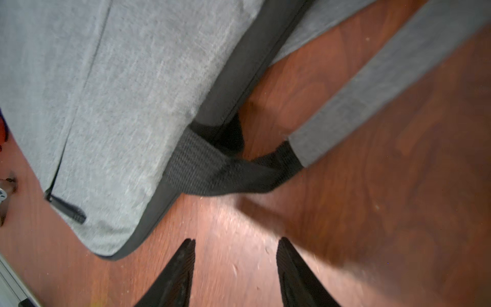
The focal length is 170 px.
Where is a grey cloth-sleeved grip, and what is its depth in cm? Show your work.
Position in the image: (440, 22)
Edge pixels: (374, 56), (402, 90)
Size in the image = sqrt((402 - 374)^2 + (90 - 56)^2) = 44 px
True size ≈ 1.9 cm
Distance = focal length * true size / size in the image = 170 * 1.9 / 44 = 7.3 cm
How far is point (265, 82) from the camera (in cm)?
9.7
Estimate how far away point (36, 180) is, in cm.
23.0
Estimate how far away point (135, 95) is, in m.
0.097
